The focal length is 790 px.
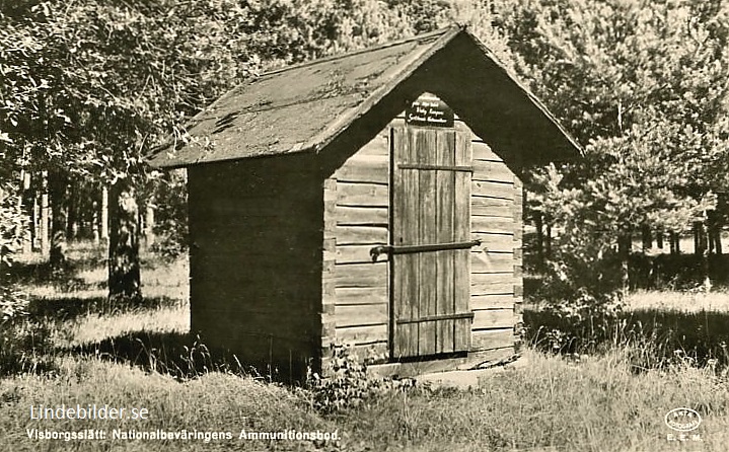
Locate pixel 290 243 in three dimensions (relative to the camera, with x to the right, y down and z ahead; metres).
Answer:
(-0.89, 0.21, 9.45)

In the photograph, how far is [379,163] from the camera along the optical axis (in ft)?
30.8

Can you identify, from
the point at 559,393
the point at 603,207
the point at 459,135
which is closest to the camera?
the point at 559,393

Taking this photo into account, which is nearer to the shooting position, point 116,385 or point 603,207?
point 116,385

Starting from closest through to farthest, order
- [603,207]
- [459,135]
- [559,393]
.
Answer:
[559,393] < [459,135] < [603,207]

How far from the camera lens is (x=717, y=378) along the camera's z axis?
909cm

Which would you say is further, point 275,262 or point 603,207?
point 603,207

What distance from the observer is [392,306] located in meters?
9.43

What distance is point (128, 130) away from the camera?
10570 millimetres

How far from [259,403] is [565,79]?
14658 millimetres

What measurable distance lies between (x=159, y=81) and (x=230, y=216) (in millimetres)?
2230

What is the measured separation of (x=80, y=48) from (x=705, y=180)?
1515 cm

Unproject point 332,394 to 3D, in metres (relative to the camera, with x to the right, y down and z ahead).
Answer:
(-0.34, 1.78, 8.29)

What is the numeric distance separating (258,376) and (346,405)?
1.65 metres

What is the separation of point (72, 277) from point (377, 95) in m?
18.9

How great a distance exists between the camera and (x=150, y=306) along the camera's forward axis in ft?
55.3

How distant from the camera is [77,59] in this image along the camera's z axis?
8820 mm

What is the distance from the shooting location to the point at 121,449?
21.4 feet

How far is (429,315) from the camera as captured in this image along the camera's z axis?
9672 millimetres

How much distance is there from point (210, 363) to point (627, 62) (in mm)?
13462

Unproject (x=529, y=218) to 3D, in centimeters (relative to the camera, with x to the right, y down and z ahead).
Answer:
(571, -26, 2722)

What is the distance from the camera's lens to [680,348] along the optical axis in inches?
483

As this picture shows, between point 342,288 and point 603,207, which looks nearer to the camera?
point 342,288
